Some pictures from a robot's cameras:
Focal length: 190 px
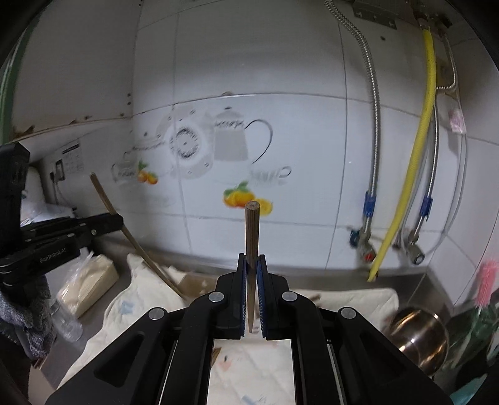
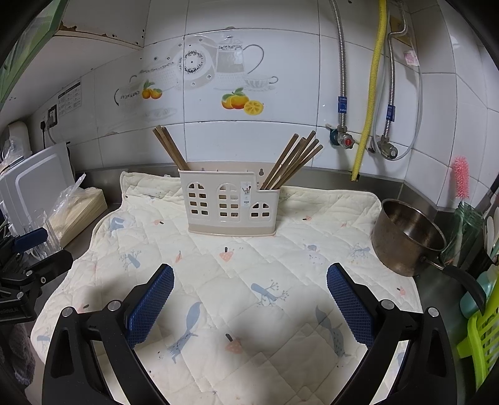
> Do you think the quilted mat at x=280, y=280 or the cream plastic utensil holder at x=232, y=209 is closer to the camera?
Looking at the quilted mat at x=280, y=280 and the cream plastic utensil holder at x=232, y=209, what sits nearer the lens is the quilted mat.
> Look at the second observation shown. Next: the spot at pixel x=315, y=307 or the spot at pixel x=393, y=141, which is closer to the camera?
For the spot at pixel x=315, y=307 versus the spot at pixel x=393, y=141, closer to the camera is the spot at pixel x=315, y=307.
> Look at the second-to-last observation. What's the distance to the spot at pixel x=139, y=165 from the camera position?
In camera coordinates, the spot at pixel x=139, y=165 has a depth of 40.0 cm.
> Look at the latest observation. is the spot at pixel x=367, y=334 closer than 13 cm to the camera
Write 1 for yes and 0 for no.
1
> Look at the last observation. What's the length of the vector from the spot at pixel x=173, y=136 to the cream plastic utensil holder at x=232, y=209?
A string stretched from the spot at pixel x=173, y=136 to the cream plastic utensil holder at x=232, y=209 would measure 26.9 cm.
